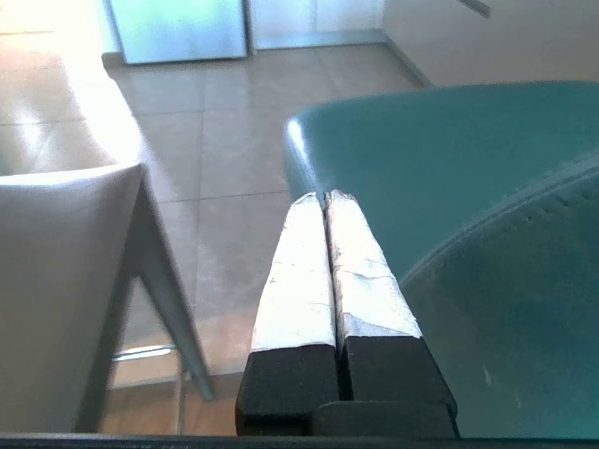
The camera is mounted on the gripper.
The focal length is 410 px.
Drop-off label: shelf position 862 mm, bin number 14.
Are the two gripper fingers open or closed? The gripper fingers are closed, or very nearly so.
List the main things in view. Gripper, green padded seat, grey furniture, tiled floor
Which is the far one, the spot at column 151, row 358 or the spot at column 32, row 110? The farther one is the spot at column 32, row 110.
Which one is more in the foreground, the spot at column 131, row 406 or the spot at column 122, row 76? The closer one is the spot at column 131, row 406.
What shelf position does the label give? The label gives a shelf position of 862 mm.
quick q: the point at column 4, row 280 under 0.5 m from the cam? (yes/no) yes
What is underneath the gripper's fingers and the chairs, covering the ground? A tiled floor
